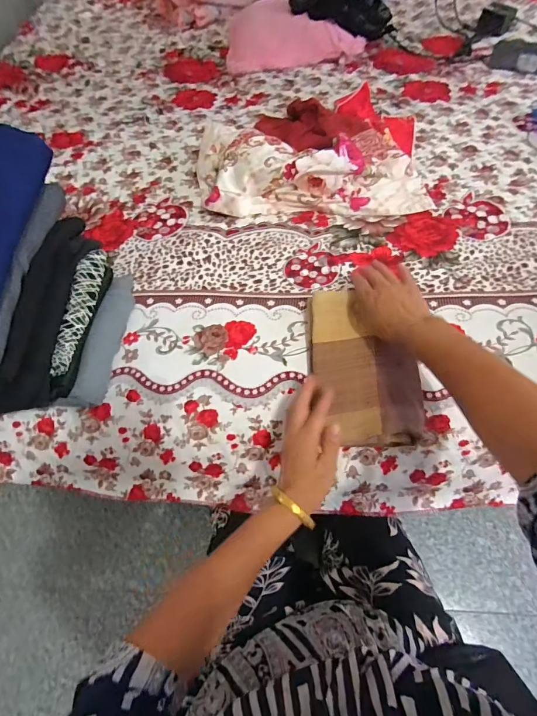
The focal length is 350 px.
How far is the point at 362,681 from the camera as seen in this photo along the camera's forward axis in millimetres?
271

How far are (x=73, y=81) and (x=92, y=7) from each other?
17.78 inches

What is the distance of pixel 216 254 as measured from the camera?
59.9 cm

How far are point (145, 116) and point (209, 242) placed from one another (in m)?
0.471

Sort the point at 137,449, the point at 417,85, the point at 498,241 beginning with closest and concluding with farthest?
the point at 137,449 → the point at 498,241 → the point at 417,85

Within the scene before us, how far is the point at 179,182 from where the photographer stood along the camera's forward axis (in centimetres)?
70.7

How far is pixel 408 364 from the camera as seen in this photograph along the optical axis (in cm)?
46.3

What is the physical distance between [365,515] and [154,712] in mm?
295

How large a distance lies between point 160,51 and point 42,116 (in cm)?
40.3

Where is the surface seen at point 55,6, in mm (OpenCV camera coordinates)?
(-688, -1137, 1143)

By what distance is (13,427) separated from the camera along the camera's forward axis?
471 mm

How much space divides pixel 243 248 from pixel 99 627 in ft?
2.770

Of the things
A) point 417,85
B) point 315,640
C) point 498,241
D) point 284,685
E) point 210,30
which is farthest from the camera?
point 210,30

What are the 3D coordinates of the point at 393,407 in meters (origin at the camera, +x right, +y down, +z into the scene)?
(0.150, 0.059, 0.422)

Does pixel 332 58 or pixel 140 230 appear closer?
pixel 140 230

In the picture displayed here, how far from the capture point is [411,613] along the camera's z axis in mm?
408

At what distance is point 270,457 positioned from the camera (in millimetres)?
467

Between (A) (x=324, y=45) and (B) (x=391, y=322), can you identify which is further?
(A) (x=324, y=45)

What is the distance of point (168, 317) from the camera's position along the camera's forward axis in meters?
0.540

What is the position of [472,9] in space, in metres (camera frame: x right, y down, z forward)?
(0.589, -1.007, 1.020)

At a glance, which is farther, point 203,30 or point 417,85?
point 203,30

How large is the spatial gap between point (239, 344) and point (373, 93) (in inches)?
30.06

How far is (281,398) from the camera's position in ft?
1.512
